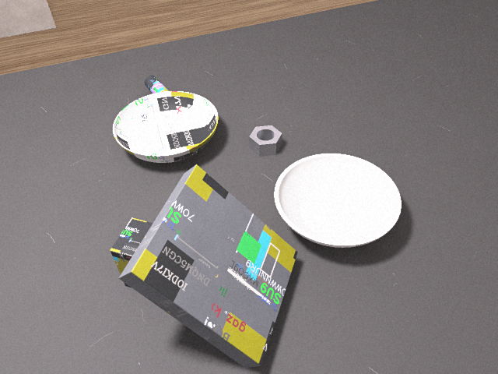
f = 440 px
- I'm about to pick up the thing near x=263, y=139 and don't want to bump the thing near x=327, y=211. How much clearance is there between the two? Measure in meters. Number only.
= 0.059
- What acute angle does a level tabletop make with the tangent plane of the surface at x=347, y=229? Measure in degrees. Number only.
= 0
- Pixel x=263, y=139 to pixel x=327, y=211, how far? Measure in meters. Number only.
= 0.156
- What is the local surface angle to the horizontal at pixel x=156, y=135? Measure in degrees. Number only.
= 0
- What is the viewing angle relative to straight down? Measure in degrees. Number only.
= 44
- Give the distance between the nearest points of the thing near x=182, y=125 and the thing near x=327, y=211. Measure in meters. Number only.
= 0.115
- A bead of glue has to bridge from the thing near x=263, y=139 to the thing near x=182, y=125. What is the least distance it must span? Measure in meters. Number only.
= 0.045
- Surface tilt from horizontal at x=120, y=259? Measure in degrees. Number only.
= 90
